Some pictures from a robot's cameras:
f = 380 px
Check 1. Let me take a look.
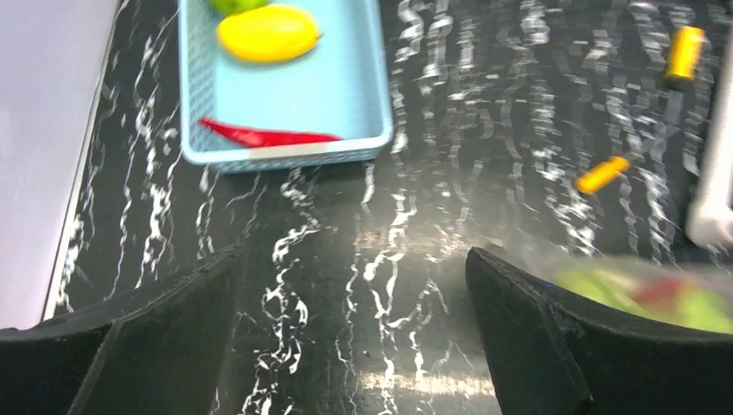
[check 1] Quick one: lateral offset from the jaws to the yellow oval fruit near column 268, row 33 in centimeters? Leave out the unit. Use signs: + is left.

10.5

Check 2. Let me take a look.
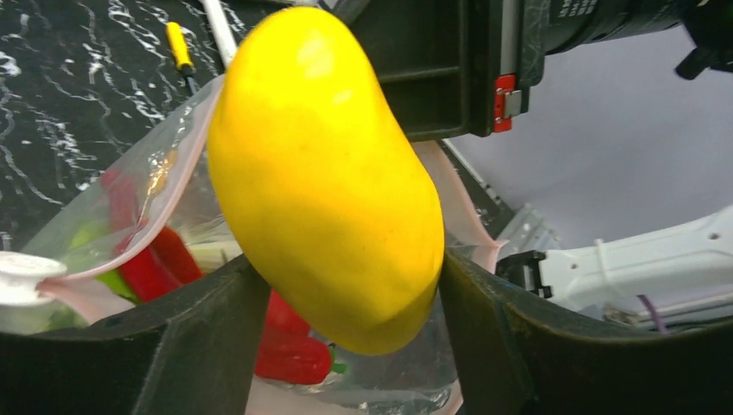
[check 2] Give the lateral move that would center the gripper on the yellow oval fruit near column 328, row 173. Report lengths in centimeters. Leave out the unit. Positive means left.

0.5

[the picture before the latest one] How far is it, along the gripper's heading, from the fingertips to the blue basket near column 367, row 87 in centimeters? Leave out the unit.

32.5

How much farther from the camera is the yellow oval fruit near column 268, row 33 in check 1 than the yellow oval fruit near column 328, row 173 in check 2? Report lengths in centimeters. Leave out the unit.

34.7

